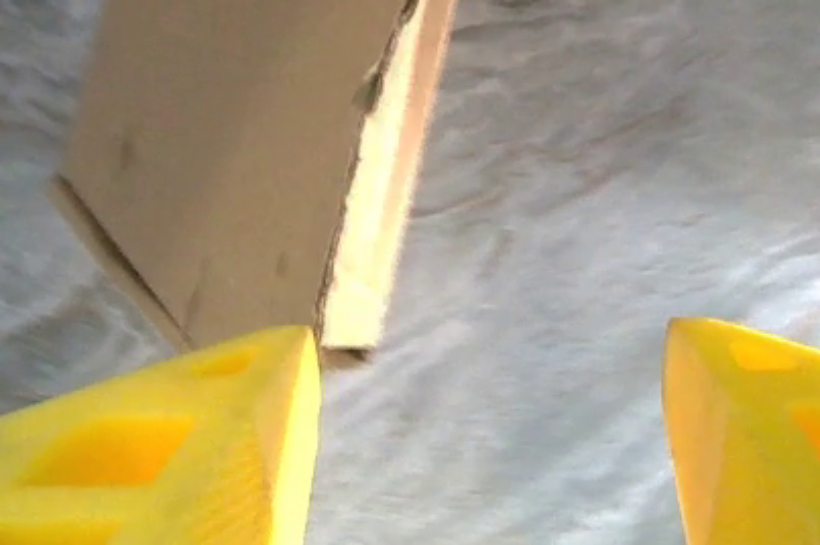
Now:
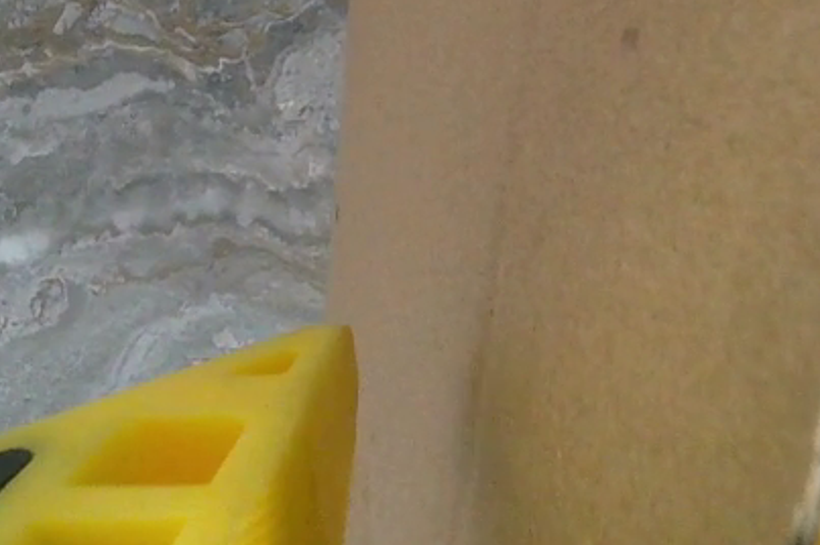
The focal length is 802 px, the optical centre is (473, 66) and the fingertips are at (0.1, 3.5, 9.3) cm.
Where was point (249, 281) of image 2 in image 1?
[12, 154]
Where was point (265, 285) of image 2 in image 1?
[29, 158]
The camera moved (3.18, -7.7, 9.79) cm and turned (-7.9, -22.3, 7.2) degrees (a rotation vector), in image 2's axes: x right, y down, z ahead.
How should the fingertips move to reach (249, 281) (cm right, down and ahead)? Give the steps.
Same point in image 1: (12, 154)
Lens distortion: small
With the camera's turn undone = (12, 154) rotated by (7.9, 22.3, -7.2) degrees = (374, 69)
Parallax in y = 69 − 281 = -212 px
Pixels from centre = 69 − 66 = 3 px
Depth = (focal length × move down − pixels from centre × move ahead) ÷ parallax = (802 × (-7.7) − 3 × 9.79) ÷ (-212) = (-6175.4 − 29.37) ÷ (-212) = -6204.77 ÷ (-212) = 29.3 cm
Right of the camera = (x − centre x) × depth ÷ focal length = (249 − 473) × 29.3 ÷ 802 = -8.2 cm
Down from the camera = (y − centre y) × depth ÷ focal length = (281 − 66) × 29.3 ÷ 802 = 7.9 cm
Offset = (right, down, depth) − fingertips = (-8.2, 7.9, 29.3) − (0.1, 3.5, 9.3) = (-8.3, 4.4, 20.0) cm
Between the fingers? no
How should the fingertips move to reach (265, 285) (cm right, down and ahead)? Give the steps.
Same point in image 1: (29, 158)
Lens distortion: small
With the camera's turn undone = (29, 158) rotated by (7.9, 22.3, -7.2) degrees = (387, 72)
Parallax in y = 72 − 285 = -213 px
Pixels from centre = 72 − 66 = 6 px
Depth = (focal length × move down − pixels from centre × move ahead) ÷ parallax = (802 × (-7.7) − 6 × 9.79) ÷ (-213) = (-6175.4 − 58.74) ÷ (-213) = -6234.14 ÷ (-213) = 29.3 cm
Right of the camera = (x − centre x) × depth ÷ focal length = (265 − 473) × 29.3 ÷ 802 = -7.6 cm
Down from the camera = (y − centre y) × depth ÷ focal length = (285 − 66) × 29.3 ÷ 802 = 8.0 cm
Offset = (right, down, depth) − fingertips = (-7.6, 8.0, 29.3) − (0.1, 3.5, 9.3) = (-7.7, 4.5, 20.0) cm
Between the fingers? no
